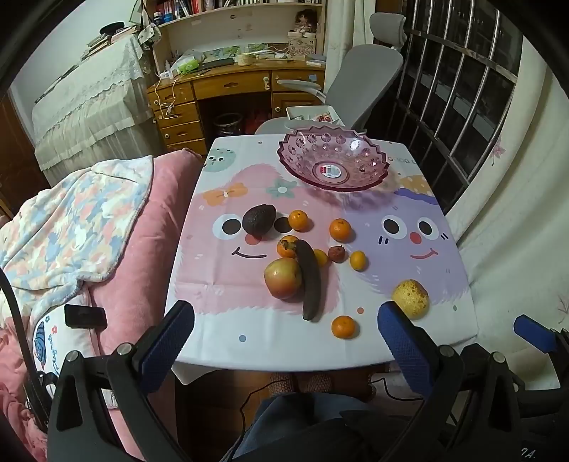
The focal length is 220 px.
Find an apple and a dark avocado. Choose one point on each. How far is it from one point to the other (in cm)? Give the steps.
Apple: at (283, 278), depth ~ 33.6 cm
Dark avocado: at (259, 219), depth ~ 40.9 cm
Offset across the image ~ 10.8 cm
Depth offset = 40.9 - 33.6 = 7.3 cm
Distance = sqrt(offset across the image**2 + depth offset**2) = sqrt(10.8**2 + 7.3**2) = 13.0 cm
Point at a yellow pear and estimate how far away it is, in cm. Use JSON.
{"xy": [411, 299], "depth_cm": 31.6}
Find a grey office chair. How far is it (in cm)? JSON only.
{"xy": [359, 85], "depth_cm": 68.5}
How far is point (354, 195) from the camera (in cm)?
50.7
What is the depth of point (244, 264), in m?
0.416
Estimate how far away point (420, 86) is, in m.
0.587
